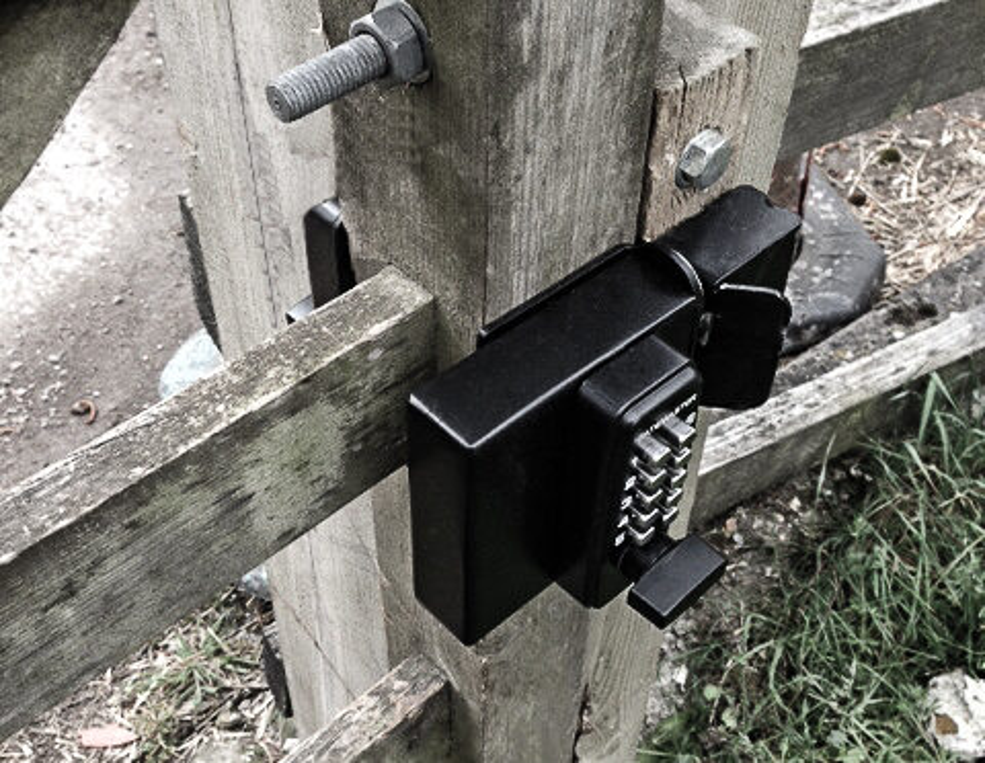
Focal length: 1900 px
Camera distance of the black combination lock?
30.4 inches

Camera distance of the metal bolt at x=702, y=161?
32.0 inches

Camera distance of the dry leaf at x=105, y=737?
69.3 inches

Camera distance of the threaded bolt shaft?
28.0 inches

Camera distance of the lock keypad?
31.7 inches

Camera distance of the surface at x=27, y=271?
97.6 inches

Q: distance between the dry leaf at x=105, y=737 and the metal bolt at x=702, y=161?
44.6 inches

